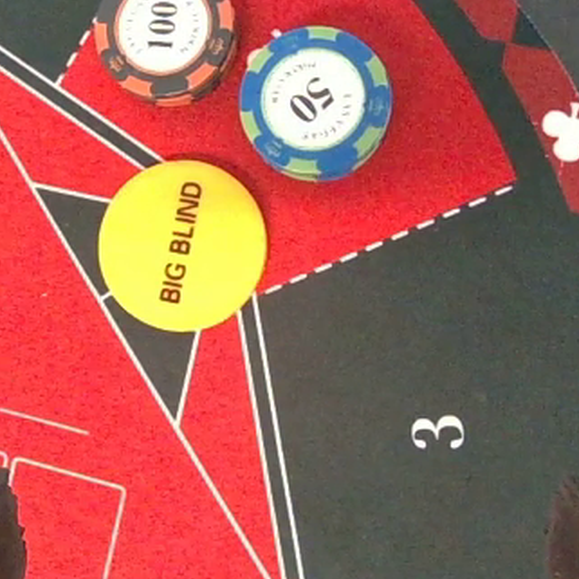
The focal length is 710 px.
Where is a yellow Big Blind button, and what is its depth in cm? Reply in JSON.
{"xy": [186, 242], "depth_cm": 19.9}
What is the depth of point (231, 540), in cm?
19.7
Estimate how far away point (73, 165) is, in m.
0.208
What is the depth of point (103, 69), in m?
0.208
